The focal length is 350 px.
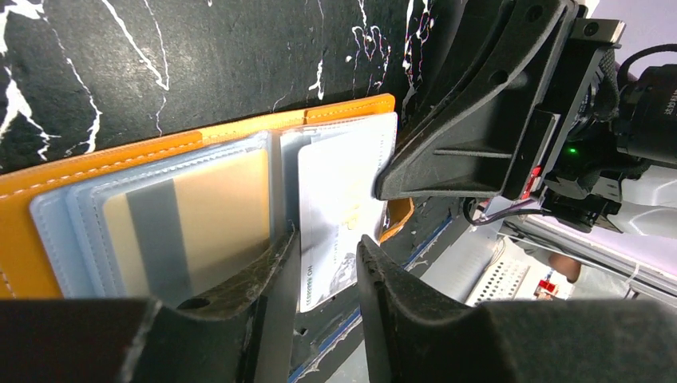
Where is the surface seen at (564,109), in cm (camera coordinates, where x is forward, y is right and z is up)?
(17.7, 12.0, 4.4)

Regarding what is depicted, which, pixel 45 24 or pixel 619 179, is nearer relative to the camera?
pixel 45 24

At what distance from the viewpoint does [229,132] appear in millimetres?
115

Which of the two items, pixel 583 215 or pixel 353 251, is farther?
pixel 583 215

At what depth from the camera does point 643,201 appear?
273 millimetres

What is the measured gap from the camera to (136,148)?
0.308 ft

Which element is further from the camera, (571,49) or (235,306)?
(571,49)

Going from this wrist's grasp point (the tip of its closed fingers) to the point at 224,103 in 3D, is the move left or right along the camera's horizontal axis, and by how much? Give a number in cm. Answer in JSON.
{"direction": "left", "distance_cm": 3.2}

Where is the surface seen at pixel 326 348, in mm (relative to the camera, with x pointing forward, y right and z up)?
(266, -4, -119)

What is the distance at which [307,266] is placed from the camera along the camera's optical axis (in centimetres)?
15.8

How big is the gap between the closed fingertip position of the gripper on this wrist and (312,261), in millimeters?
18

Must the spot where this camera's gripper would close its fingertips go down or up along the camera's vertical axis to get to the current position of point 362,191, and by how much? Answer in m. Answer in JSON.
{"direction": "up", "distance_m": 0.019}

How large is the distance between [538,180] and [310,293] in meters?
0.14

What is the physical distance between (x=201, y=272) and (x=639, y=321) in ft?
0.39

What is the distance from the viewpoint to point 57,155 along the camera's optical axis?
82mm

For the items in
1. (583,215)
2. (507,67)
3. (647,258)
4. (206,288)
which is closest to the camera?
(206,288)

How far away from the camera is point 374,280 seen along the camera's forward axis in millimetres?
90

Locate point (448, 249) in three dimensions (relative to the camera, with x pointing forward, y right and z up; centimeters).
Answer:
(44.6, 15.0, -7.0)

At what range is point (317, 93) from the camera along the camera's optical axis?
0.14m

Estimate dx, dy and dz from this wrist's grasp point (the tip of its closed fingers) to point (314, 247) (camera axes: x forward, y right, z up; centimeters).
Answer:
(0.7, -0.6, -0.6)

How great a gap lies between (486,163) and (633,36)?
0.54 metres

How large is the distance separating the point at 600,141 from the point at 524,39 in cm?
15.5

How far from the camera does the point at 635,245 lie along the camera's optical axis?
64.8 cm

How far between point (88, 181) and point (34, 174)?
0.034ft

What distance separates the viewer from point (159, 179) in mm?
98

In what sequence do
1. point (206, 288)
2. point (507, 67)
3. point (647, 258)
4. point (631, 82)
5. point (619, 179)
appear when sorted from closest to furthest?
point (206, 288) < point (507, 67) < point (631, 82) < point (619, 179) < point (647, 258)

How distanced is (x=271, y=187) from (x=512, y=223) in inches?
31.17
